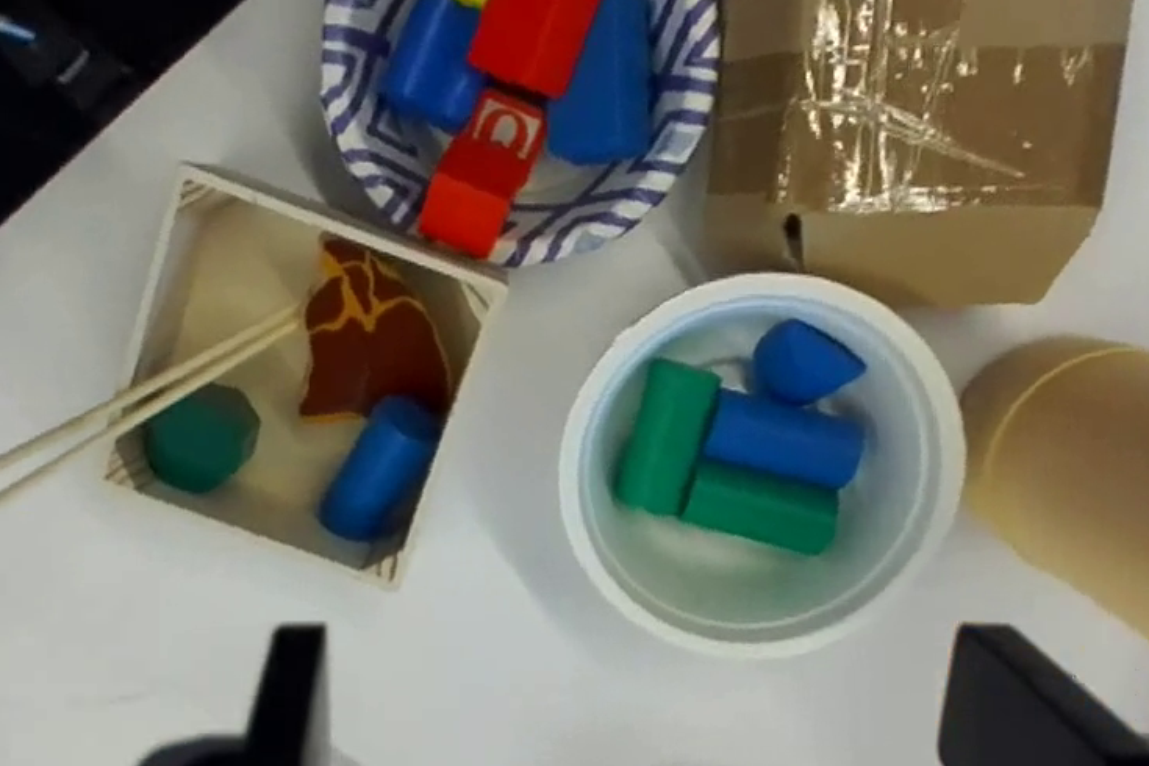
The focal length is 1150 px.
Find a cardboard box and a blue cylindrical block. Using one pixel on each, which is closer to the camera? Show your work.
Cardboard box: at (910, 235), depth ≈ 43.2 cm
Blue cylindrical block: at (379, 466), depth ≈ 48.0 cm
Compare the depths: 43.2 < 48.0
Answer: cardboard box
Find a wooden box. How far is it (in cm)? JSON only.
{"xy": [236, 258], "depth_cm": 49.5}
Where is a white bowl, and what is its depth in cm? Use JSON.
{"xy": [762, 646], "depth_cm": 47.0}
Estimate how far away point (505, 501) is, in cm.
52.2
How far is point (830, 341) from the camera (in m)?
0.464
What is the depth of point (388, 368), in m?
0.490
